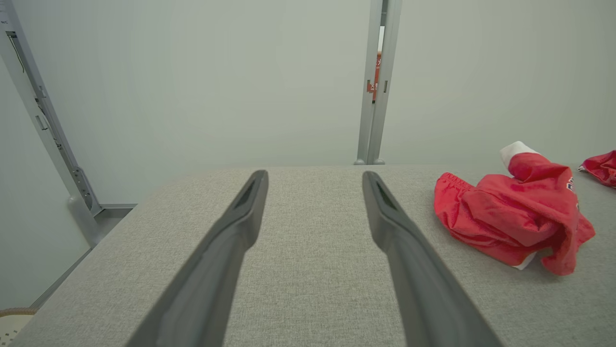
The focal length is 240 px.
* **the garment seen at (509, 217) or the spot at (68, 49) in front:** the garment seen at (509, 217)
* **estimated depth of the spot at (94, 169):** 31.2 in
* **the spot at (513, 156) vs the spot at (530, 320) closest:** the spot at (530, 320)
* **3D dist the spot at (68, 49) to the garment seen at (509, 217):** 40.6 in
